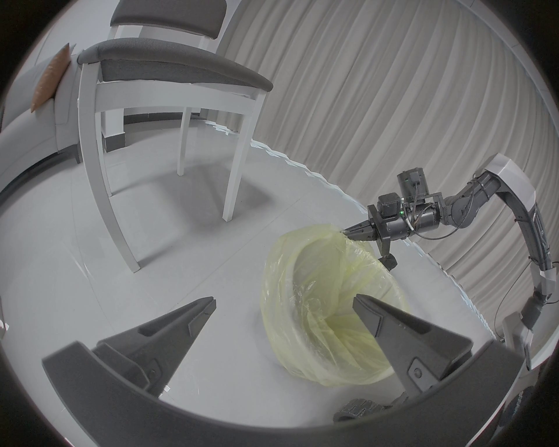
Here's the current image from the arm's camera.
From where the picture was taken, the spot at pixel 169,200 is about 49 cm away.
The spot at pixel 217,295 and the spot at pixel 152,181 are 57 cm apart.
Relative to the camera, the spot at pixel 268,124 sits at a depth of 130 cm.
